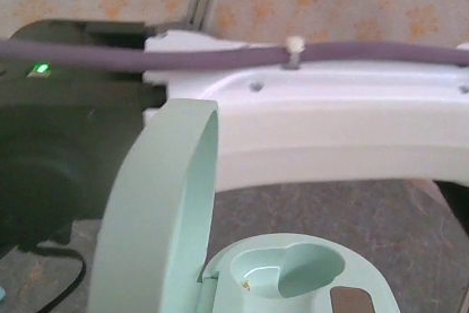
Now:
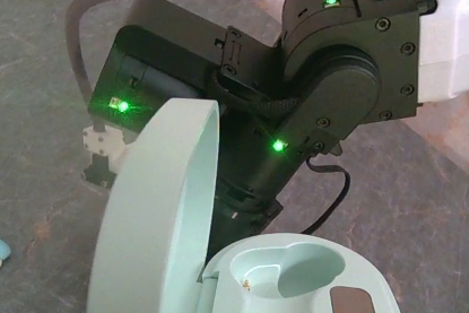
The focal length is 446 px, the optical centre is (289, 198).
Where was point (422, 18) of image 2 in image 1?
moved
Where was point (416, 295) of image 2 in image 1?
out of view
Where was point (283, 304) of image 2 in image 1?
moved
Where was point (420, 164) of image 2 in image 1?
[398, 199]
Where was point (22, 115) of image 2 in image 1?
hidden
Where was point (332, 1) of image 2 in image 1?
moved
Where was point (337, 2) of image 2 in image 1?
moved
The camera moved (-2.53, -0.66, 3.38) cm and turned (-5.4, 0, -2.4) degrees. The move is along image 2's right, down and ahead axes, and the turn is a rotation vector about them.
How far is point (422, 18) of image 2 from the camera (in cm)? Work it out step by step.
In image 1: it moved, so can't triangulate
Depth ≈ 19.5 cm
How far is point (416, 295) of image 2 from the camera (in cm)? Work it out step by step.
In image 1: out of view, so can't triangulate
Depth ≈ 50.8 cm
